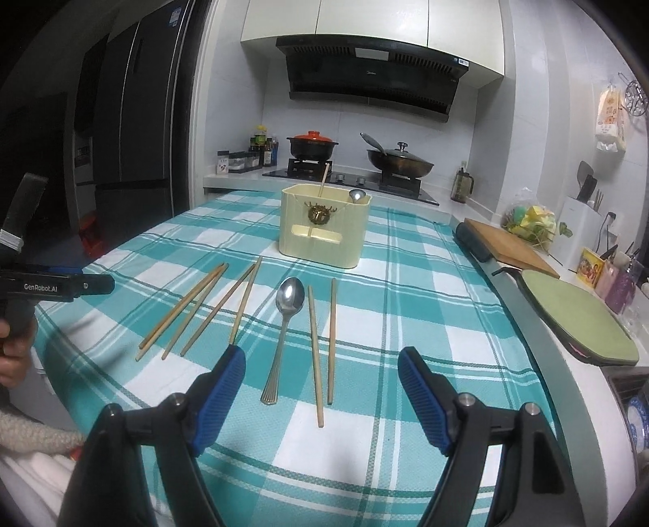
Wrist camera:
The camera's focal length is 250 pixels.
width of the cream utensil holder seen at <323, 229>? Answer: 6.1 inches.
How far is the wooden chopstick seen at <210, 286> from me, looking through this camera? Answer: 14.1 inches.
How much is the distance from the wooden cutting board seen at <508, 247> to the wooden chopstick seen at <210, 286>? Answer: 25.6 inches.
